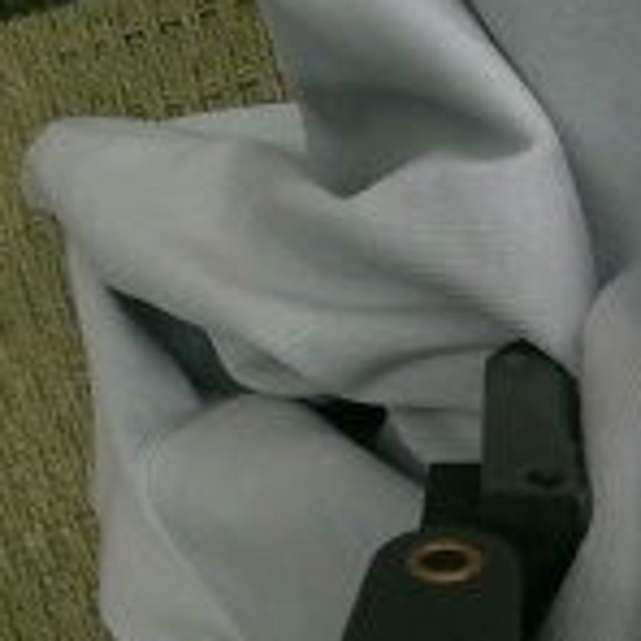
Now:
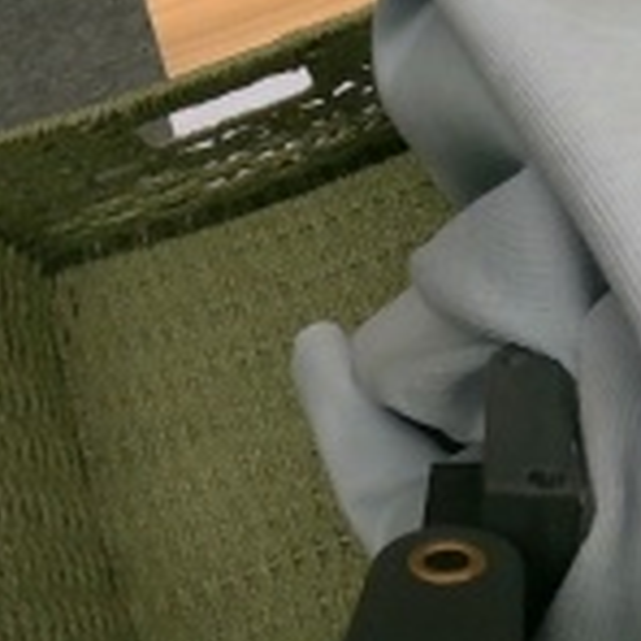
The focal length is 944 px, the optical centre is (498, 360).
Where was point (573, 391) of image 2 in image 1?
moved
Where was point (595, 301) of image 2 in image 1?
moved
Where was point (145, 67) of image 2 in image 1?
out of view
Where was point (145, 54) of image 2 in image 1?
out of view
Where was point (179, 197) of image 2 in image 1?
out of view
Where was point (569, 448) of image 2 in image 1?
on the gripper
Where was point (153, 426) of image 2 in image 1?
out of view
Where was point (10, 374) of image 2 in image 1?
out of view
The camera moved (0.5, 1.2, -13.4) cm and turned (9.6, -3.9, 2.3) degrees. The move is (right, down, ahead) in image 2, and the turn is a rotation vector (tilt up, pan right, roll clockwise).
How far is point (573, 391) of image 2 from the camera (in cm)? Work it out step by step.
In image 1: it moved, so can't triangulate
Depth by eye ≈ 9.7 cm
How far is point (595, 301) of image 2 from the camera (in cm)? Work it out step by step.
In image 1: it moved, so can't triangulate
Depth by eye ≈ 9.8 cm
